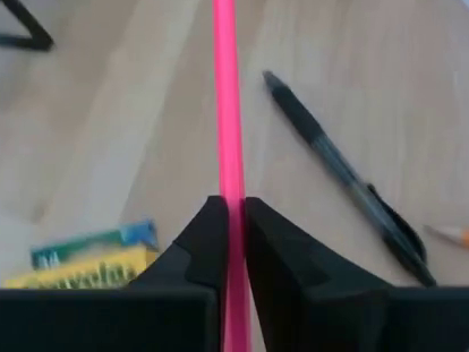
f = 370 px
Q1. What three-part shift, in the hand's frame, reaches the pink pen near (226, 114)?
A1. 0 centimeters left, 3 centimeters up, 1 centimeter forward

